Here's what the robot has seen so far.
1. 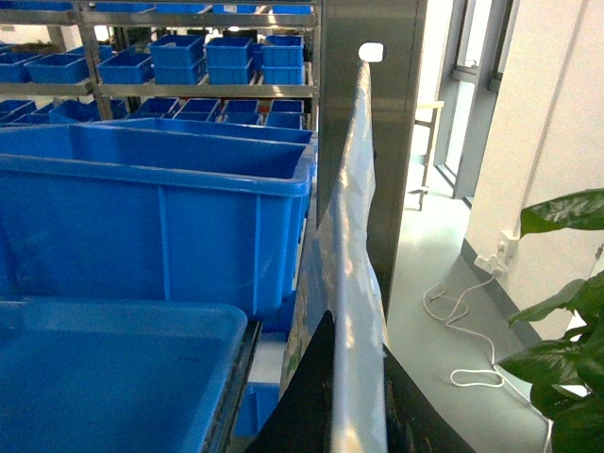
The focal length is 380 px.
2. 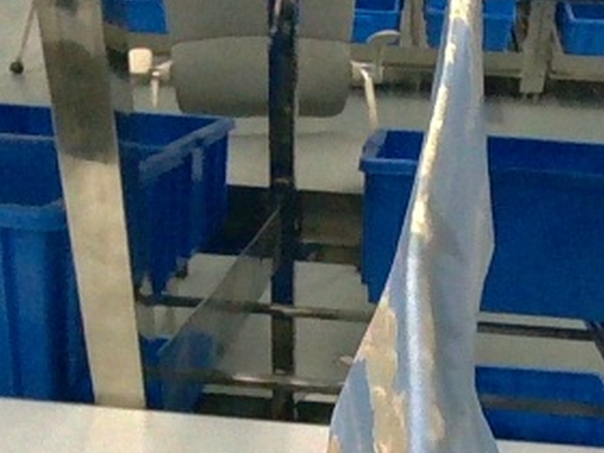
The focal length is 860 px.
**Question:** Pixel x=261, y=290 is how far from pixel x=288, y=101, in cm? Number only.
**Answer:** 28

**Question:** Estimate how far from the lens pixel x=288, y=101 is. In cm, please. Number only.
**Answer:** 122

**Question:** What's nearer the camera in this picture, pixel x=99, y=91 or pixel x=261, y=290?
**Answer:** pixel x=99, y=91

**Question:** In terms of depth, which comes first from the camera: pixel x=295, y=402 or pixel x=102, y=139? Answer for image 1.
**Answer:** pixel x=295, y=402

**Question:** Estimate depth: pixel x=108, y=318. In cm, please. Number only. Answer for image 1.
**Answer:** 40

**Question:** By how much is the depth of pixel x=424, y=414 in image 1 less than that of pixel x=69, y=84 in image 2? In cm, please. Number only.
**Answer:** 45

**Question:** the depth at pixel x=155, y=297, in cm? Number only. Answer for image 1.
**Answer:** 42

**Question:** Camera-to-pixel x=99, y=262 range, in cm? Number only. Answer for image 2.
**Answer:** 56

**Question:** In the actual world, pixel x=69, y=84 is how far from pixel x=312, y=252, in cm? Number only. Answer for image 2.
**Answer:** 83

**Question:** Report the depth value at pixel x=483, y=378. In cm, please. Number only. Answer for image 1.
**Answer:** 137

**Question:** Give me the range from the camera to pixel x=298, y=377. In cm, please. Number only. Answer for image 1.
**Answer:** 7

